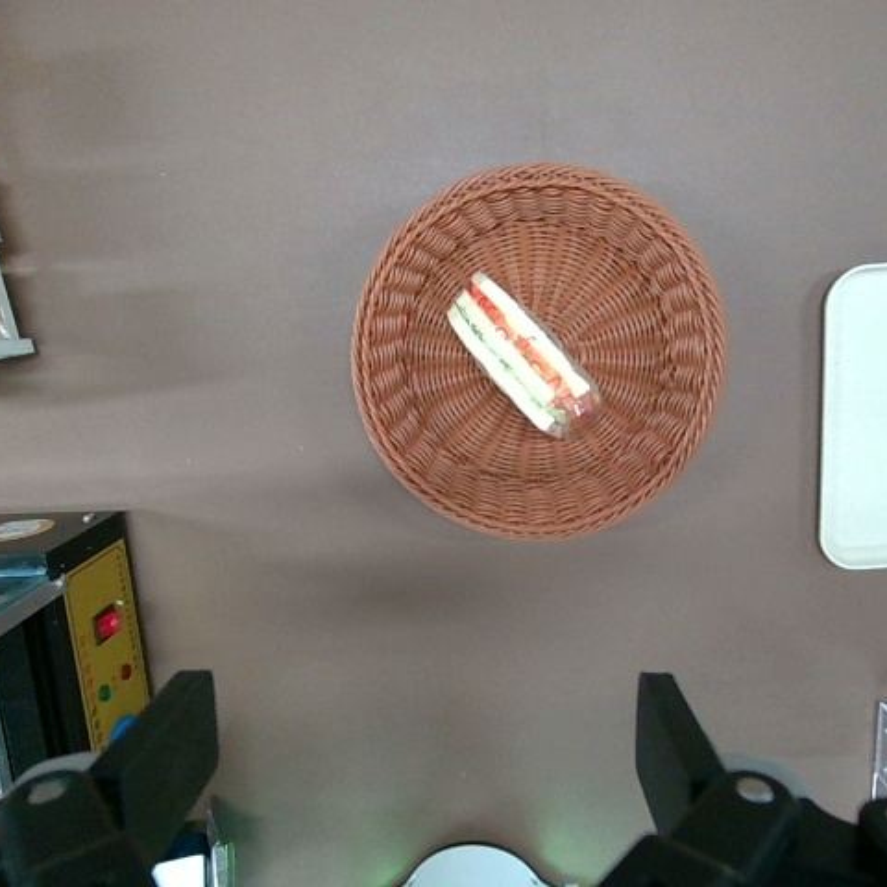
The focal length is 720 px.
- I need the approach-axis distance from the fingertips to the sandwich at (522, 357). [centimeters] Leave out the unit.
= 36.6
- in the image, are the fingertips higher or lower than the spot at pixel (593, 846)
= higher
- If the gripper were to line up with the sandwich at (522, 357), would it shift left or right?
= right
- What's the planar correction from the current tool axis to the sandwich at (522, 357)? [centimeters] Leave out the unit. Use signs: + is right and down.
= [4.0, -6.1]
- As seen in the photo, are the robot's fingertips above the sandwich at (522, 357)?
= no
